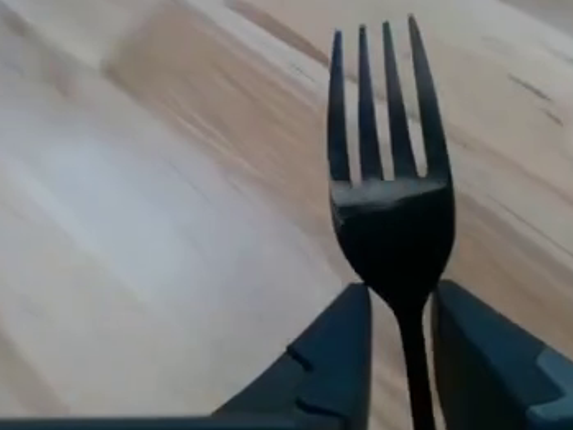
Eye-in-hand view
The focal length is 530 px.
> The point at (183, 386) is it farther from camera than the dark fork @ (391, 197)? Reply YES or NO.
YES.
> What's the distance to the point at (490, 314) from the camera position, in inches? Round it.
About 3 inches.
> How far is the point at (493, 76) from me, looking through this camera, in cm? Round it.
Close to 15 centimeters.
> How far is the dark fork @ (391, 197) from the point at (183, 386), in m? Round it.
That's roughly 0.08 meters.
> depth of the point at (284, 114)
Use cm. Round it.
Roughly 16 centimeters from the viewpoint.
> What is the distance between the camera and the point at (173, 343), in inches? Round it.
That's 6 inches.
